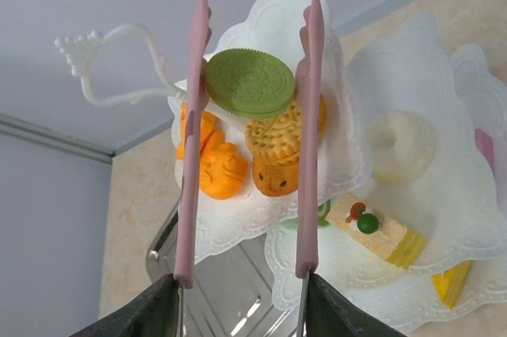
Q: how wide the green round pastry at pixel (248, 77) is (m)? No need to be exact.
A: Roughly 0.03 meters
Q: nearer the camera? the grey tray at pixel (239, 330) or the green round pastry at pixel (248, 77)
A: The green round pastry
